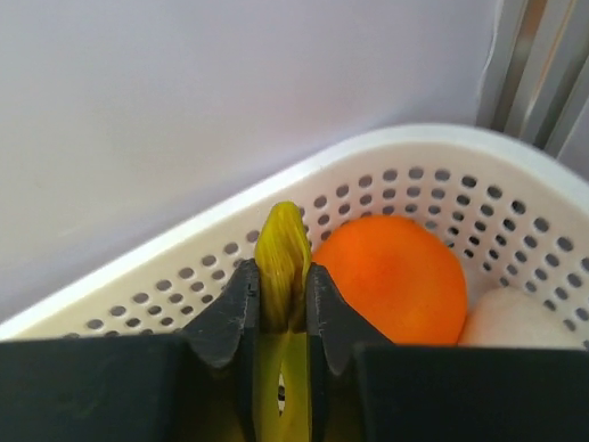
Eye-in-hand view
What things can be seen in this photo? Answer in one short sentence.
A dark gripper, a long yellow object, a round orange fruit and a pale rounded object are in view with a white perforated basket.
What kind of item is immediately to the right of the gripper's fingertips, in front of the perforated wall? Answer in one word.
Fruit
The point at (361, 215) vs the point at (255, 417): is the first one farther from the camera?
Yes.
how far is the point at (47, 280) from the round orange fruit at (395, 281) in real life
16.8 centimeters.
Compare the round orange fruit at (395, 281) with the point at (146, 90): which one is closer to the camera?
The point at (146, 90).
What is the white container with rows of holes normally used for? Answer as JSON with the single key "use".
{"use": "holding and storing items"}
Between the point at (319, 117) and the point at (255, 417), how far is it?
13.8 centimeters.
